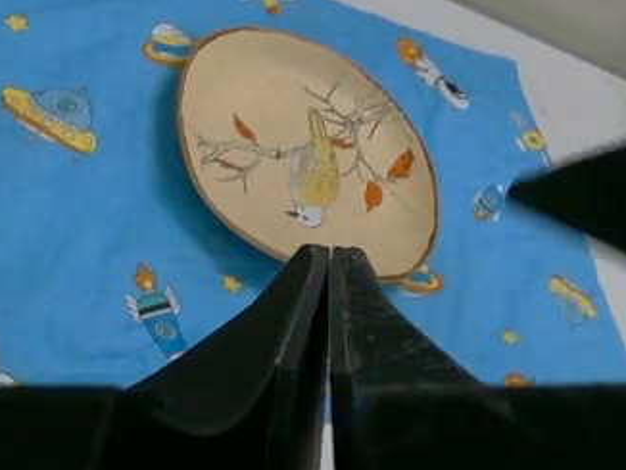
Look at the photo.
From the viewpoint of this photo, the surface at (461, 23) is 0.736 m away.
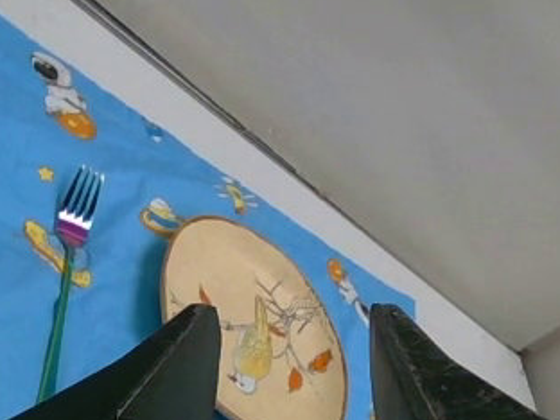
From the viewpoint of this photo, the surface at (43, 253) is 0.445 m away.
